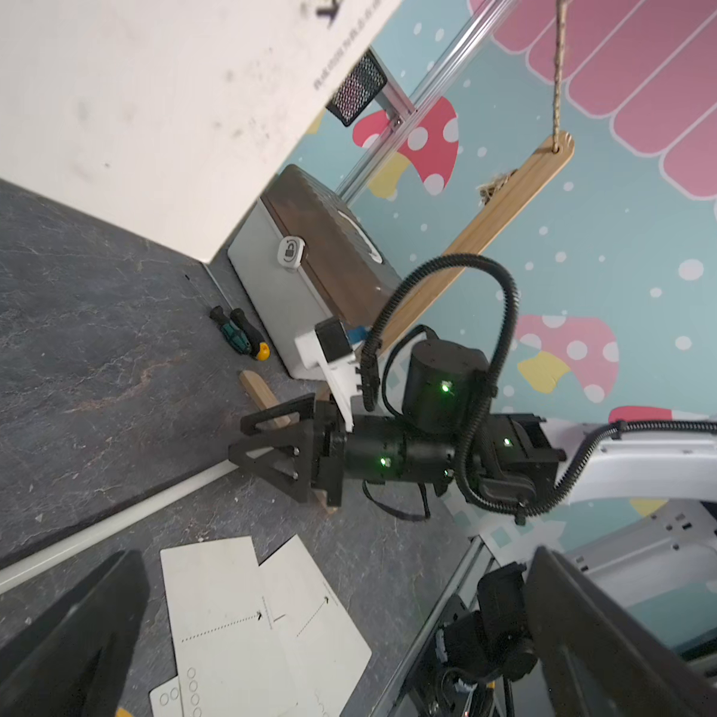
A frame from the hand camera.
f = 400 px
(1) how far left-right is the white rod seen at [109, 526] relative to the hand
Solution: Left: 7.3 in
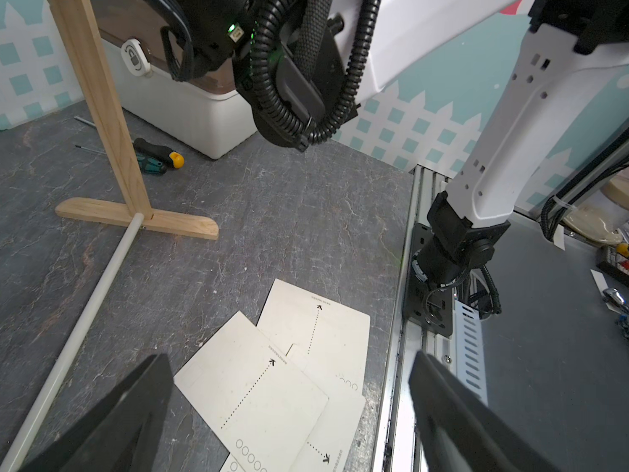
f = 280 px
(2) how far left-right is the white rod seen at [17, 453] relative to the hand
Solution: Left: 8.9 in
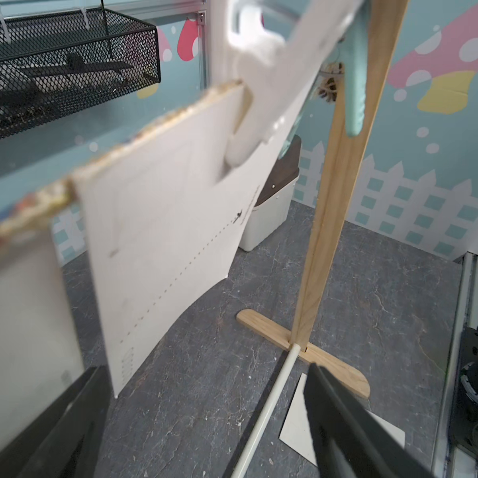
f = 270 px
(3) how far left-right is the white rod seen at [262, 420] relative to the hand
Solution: Right: 3.2 in
